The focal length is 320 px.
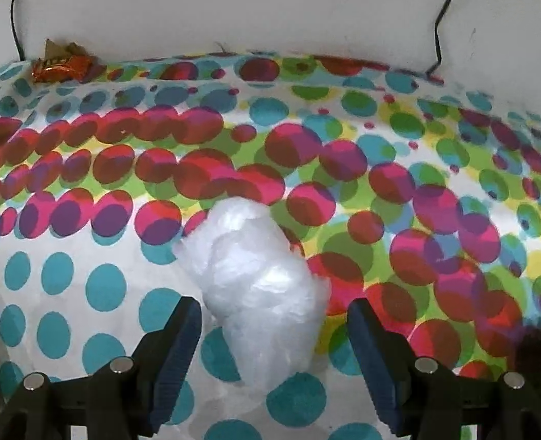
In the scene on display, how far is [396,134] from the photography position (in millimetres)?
178

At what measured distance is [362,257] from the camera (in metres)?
0.143

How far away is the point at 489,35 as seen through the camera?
158 mm

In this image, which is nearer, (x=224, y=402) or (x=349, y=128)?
(x=224, y=402)

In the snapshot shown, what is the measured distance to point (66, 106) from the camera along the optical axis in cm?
20.2

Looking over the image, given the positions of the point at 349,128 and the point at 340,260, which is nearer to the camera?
the point at 340,260

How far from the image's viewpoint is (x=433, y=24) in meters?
0.167

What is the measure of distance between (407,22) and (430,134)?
83 millimetres

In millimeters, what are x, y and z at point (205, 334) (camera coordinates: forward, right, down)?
(128, -28, 49)

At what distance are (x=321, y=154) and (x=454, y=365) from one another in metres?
0.129

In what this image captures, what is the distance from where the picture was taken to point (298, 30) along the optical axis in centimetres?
19.6

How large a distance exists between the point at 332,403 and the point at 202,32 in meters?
0.249

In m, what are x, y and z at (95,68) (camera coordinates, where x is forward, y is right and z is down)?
(0.224, -0.155, -0.133)

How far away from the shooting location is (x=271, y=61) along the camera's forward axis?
8.18 inches

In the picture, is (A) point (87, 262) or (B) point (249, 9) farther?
(B) point (249, 9)

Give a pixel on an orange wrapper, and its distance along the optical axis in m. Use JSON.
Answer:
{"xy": [60, 69], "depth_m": 0.210}

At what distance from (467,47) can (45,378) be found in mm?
290

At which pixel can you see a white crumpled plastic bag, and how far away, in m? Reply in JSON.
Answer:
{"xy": [256, 285], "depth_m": 0.101}

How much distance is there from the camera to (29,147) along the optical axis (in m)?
0.184
